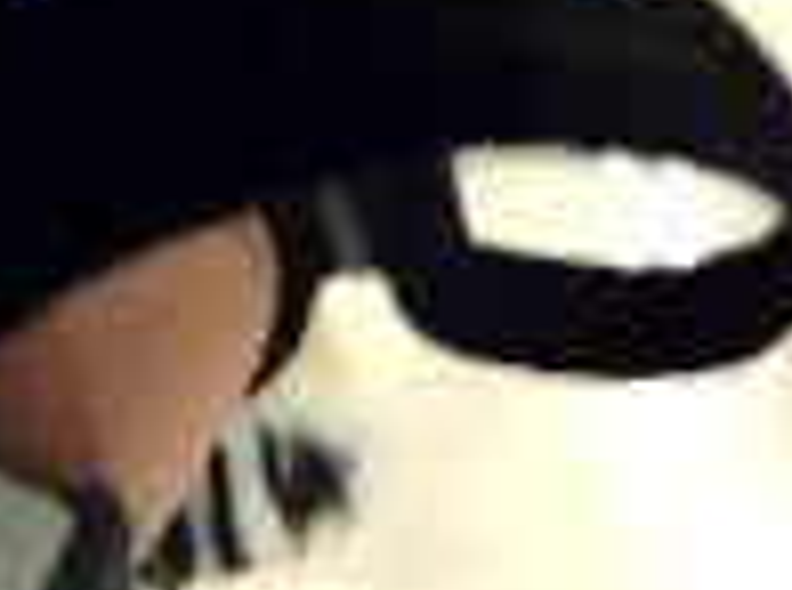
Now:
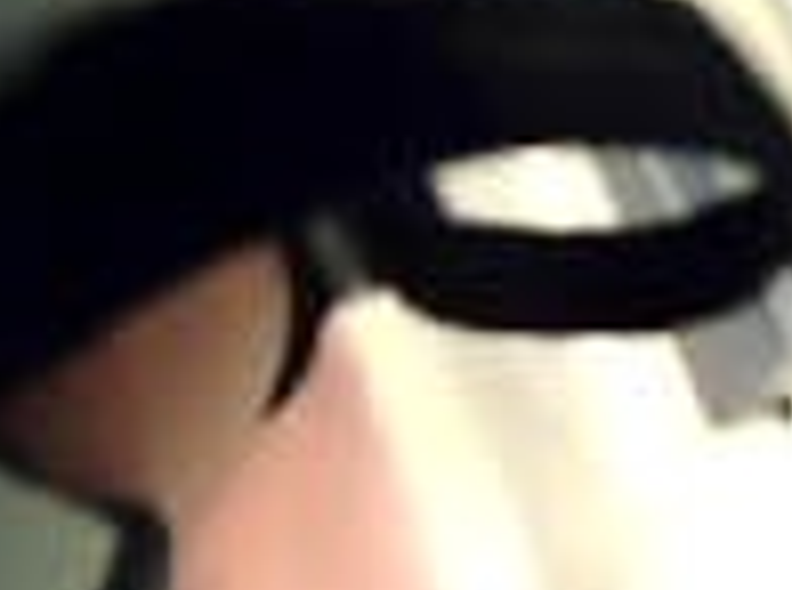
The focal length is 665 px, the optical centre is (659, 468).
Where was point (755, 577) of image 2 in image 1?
out of view
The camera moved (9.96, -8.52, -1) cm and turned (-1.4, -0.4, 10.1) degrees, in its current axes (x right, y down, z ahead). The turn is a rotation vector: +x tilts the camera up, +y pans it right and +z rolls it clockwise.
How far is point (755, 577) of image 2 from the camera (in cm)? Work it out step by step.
Same point in image 1: out of view, so can't triangulate
Depth ≈ 30.1 cm
